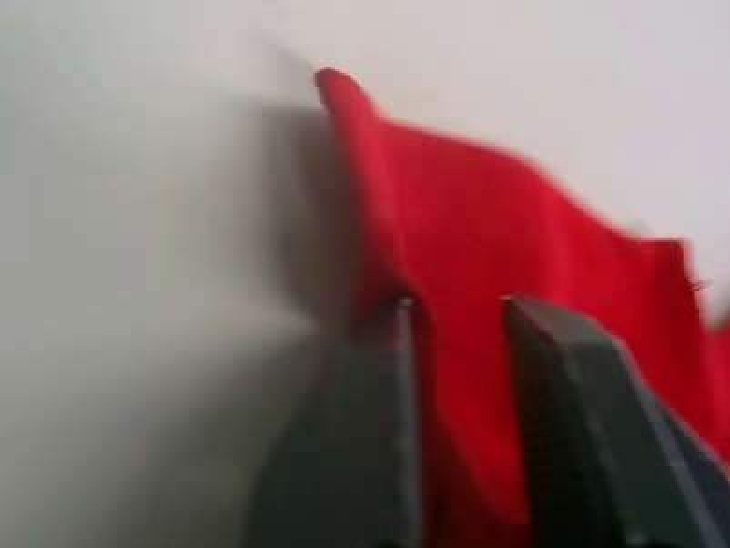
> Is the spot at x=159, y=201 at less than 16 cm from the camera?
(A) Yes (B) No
(A) Yes
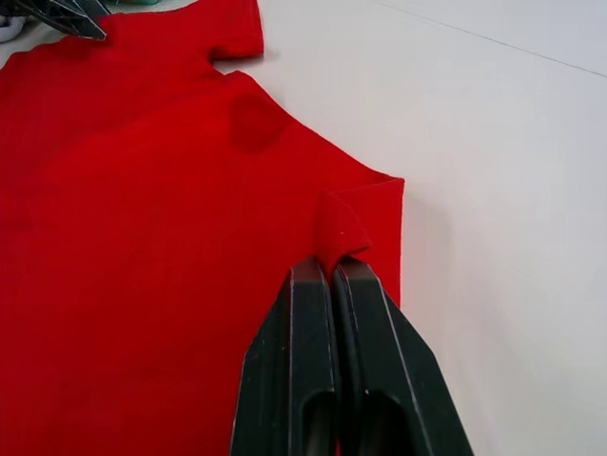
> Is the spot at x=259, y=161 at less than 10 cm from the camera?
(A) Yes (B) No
(B) No
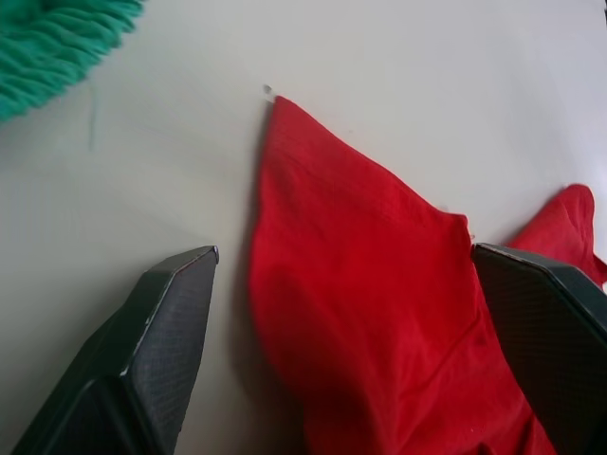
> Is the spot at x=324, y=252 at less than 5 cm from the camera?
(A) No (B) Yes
(A) No
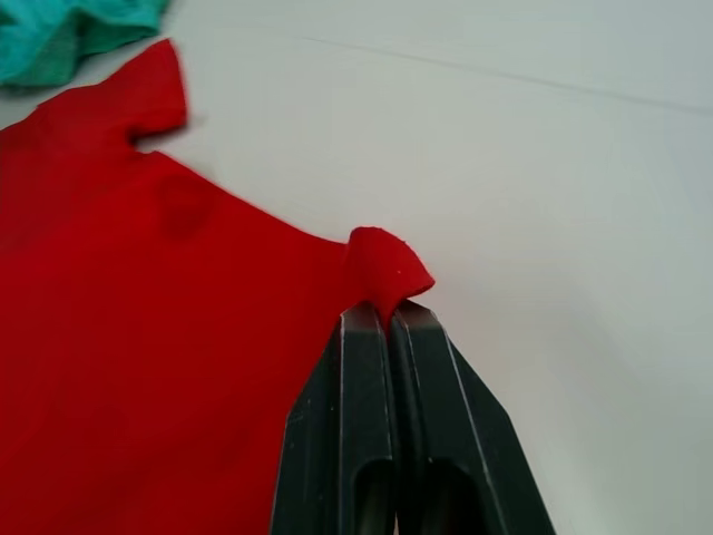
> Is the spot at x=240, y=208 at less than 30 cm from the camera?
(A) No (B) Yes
(B) Yes
